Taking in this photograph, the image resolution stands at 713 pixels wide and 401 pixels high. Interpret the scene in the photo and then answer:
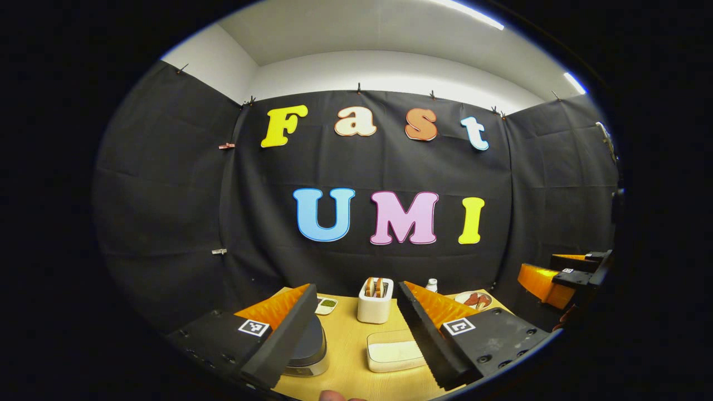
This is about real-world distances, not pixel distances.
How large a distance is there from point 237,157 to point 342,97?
821 mm

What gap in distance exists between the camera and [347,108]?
0.948m

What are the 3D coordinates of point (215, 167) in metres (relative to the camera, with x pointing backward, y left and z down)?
(-0.830, 0.877, -0.249)

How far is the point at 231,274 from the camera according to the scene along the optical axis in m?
0.874

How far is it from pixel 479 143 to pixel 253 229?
59.55 inches

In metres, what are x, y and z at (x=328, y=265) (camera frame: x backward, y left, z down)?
(-0.921, 0.154, 0.393)

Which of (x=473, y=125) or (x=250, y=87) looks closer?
(x=473, y=125)

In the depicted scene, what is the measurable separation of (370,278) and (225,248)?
924mm

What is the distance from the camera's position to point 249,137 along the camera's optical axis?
968 mm

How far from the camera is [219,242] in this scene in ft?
2.802

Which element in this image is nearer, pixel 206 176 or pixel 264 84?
pixel 206 176

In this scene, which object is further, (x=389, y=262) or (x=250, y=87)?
(x=250, y=87)

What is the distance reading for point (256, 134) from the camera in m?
0.967

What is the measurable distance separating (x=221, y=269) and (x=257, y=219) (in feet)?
1.537

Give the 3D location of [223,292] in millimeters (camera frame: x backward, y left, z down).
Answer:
(-753, 845, 638)

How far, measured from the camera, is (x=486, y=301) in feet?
1.917

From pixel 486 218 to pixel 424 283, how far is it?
0.580 metres

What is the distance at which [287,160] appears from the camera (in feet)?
3.117

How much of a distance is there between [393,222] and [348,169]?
15.65 inches

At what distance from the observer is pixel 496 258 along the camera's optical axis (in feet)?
2.819

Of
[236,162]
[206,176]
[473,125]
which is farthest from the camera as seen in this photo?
[236,162]

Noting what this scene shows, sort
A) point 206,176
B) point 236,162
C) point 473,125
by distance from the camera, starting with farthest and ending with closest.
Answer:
1. point 236,162
2. point 473,125
3. point 206,176

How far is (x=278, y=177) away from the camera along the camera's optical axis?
3.114 feet
